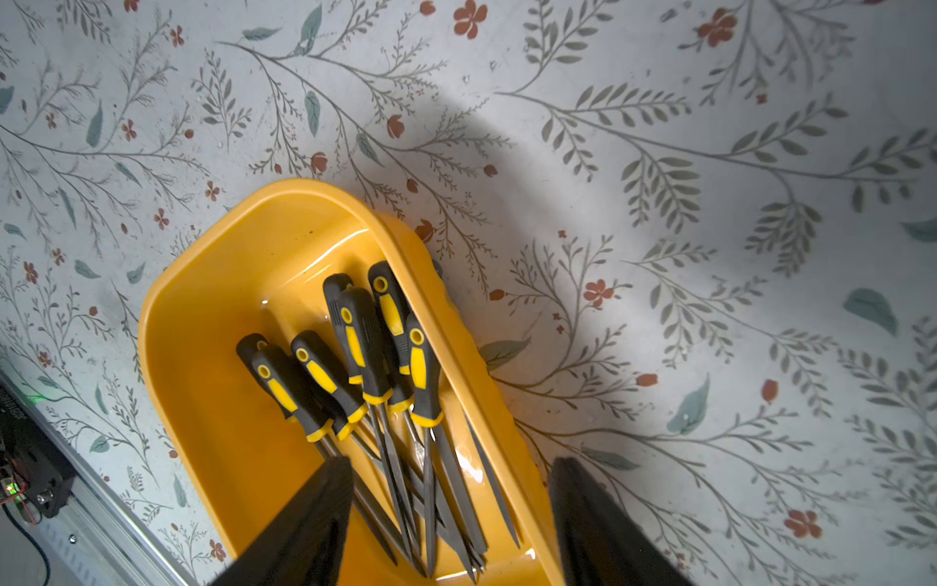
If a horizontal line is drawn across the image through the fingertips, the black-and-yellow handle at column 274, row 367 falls above it.
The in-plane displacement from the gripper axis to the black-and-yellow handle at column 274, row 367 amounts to 10.7 cm to the left and 3.8 cm down.
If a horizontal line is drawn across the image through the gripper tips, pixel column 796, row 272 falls above it.
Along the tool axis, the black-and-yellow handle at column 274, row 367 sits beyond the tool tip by 9.0 cm.
